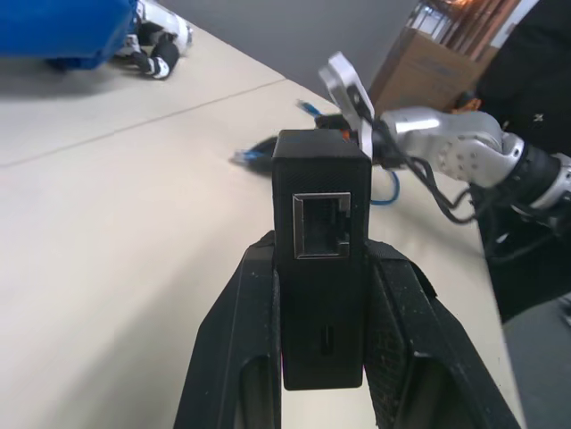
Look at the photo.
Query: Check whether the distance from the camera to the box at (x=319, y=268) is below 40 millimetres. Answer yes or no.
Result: No
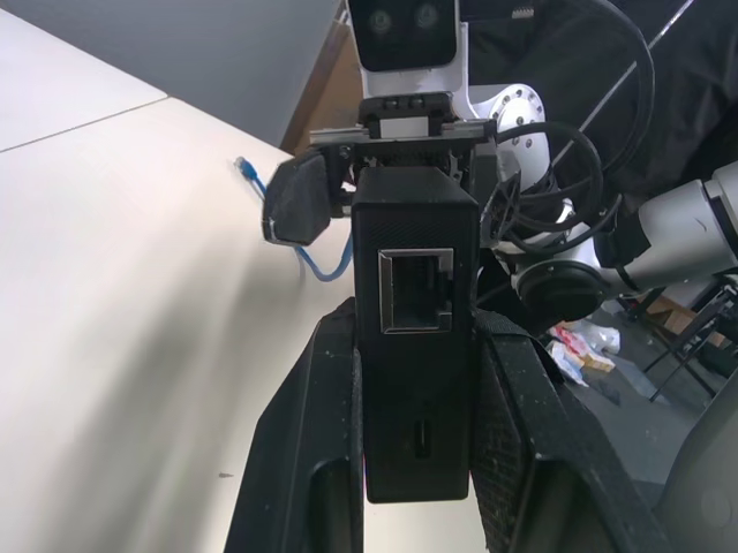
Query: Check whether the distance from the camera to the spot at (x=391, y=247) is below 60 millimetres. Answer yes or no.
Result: No
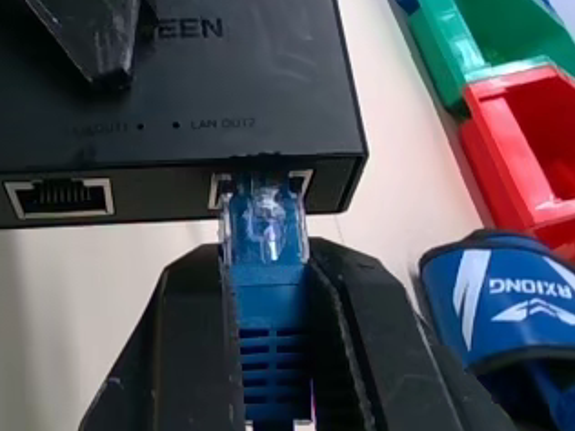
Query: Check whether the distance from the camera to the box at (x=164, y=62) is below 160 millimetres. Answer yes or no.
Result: Yes
